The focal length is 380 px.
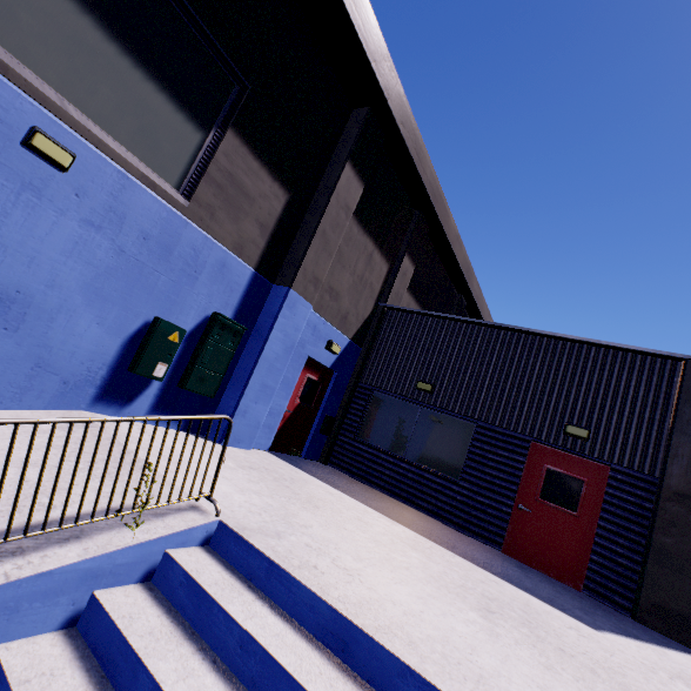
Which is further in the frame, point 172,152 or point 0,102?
point 172,152

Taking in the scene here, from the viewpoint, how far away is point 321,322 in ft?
31.5

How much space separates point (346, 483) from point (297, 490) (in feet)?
9.71

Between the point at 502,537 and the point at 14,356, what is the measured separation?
9393 millimetres

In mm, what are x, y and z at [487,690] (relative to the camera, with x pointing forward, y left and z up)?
(2706, -983, -2399)

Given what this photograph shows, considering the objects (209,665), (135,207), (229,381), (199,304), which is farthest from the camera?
(229,381)

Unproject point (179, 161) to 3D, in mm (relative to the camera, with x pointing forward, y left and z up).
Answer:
(6209, 2811, 3111)

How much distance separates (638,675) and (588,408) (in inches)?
203

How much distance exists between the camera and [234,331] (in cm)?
753

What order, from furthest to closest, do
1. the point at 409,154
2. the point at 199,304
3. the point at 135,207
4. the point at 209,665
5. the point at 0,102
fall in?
the point at 409,154 → the point at 199,304 → the point at 135,207 → the point at 0,102 → the point at 209,665

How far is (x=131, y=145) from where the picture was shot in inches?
219

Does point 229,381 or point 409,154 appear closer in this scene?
point 229,381

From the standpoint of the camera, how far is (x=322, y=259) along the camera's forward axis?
878 cm

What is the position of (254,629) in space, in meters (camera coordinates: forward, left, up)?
(2.75, 0.66, -2.04)

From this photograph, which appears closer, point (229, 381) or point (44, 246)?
point (44, 246)

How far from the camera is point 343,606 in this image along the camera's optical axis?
3.03m

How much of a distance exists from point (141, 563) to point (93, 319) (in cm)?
390

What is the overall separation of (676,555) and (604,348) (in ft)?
13.3

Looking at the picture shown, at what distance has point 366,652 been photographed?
276cm

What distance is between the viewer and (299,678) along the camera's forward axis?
8.05ft

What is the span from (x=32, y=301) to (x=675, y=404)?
1117 centimetres

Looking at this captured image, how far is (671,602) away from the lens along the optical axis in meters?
6.69

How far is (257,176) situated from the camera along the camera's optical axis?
740cm
